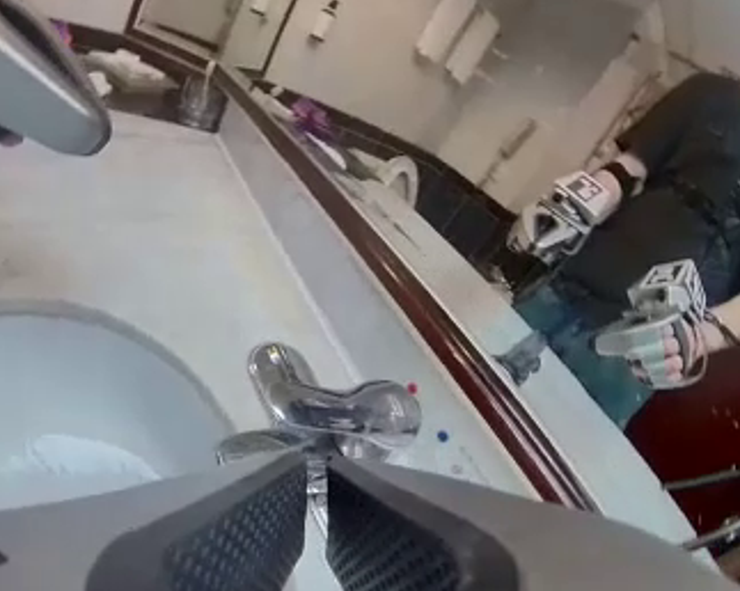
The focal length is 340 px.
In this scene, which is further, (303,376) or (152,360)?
(303,376)

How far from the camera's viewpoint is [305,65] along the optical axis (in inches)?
47.83

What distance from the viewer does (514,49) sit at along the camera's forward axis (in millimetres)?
1528

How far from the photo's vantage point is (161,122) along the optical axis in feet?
2.091

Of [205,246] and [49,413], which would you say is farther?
[205,246]

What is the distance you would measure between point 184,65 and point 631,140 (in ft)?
3.635

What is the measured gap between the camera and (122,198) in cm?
39.1

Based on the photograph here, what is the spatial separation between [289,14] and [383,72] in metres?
0.500

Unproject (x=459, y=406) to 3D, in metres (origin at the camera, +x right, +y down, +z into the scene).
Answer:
(0.079, 0.097, 0.298)

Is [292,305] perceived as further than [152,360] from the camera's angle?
Yes

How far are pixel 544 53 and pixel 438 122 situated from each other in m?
0.650

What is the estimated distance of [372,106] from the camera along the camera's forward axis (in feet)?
4.923

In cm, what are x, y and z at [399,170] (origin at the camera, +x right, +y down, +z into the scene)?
(14.7, -57.8, 156.1)

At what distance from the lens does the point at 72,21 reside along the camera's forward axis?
2.047 feet

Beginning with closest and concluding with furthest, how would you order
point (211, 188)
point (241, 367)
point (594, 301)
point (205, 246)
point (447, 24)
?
point (241, 367) < point (205, 246) < point (211, 188) < point (594, 301) < point (447, 24)

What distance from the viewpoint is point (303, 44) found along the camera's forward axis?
1144 millimetres

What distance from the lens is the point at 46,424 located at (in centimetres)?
17.5

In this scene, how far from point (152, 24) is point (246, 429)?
1347mm

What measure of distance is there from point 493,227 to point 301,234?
59.69 inches

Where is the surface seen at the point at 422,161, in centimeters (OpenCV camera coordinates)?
(30.7, -74.5, 187.0)

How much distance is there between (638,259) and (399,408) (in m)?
0.697

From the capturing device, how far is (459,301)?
705mm

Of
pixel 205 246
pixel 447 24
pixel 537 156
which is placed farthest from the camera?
pixel 537 156
